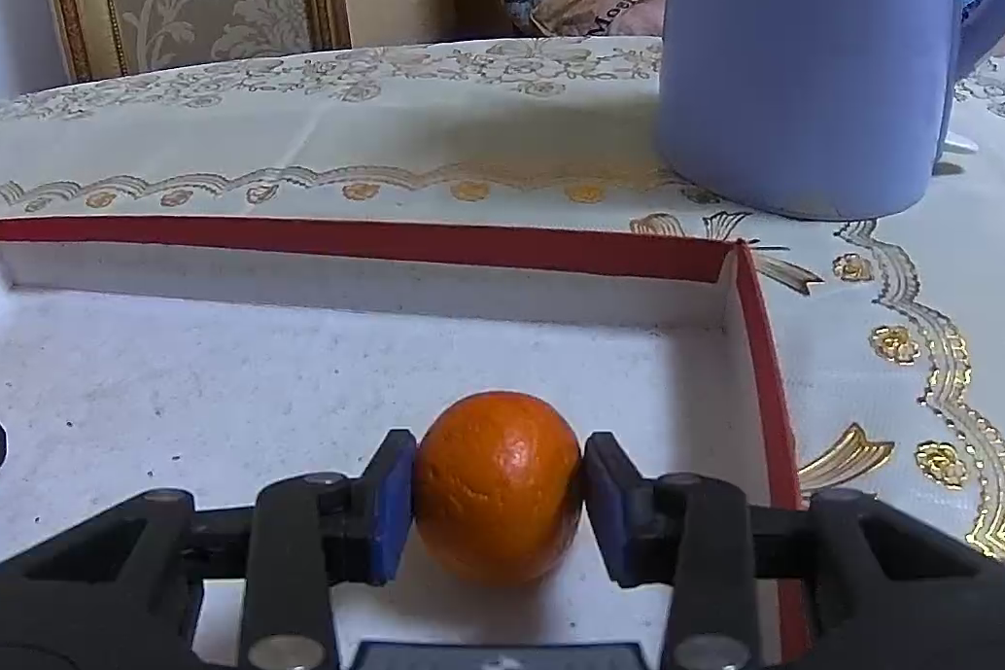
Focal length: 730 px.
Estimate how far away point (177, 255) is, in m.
0.264
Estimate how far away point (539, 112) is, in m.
0.419
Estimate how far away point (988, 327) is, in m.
0.229
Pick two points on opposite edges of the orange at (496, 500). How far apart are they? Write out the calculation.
Physical span ≈ 3.8 cm
Endpoints: (495, 587), (499, 391)
Span in pixels = √((499 − 495)² + (587 − 391)²) = 196 px
